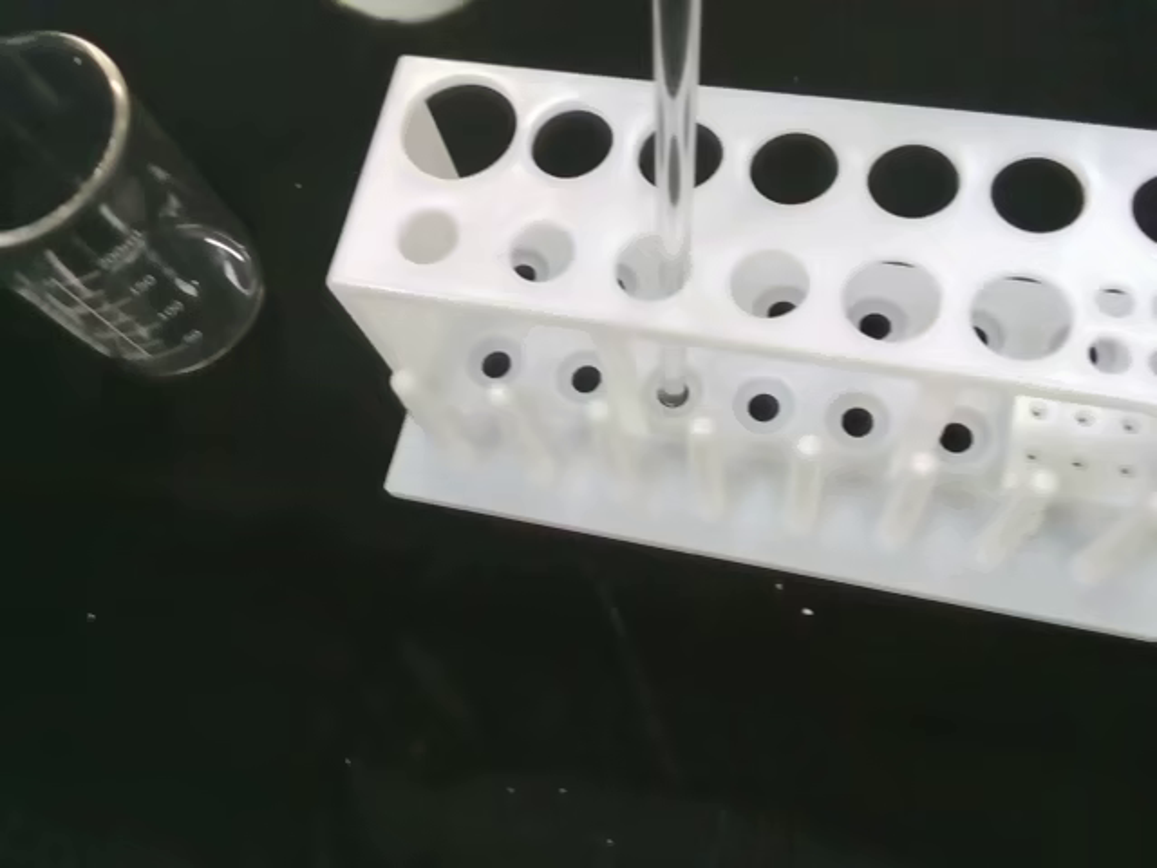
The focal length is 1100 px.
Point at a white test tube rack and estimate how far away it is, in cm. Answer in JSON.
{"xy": [917, 416], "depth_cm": 27.8}
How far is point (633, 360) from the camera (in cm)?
28.6
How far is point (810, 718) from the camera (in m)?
0.312
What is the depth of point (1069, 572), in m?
0.310
